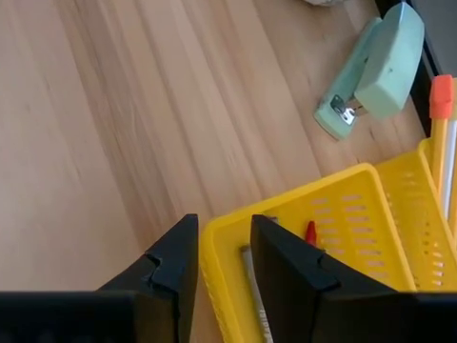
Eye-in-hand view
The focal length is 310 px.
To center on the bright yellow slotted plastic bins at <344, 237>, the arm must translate right.
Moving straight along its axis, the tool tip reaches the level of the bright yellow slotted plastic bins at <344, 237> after 8 cm.
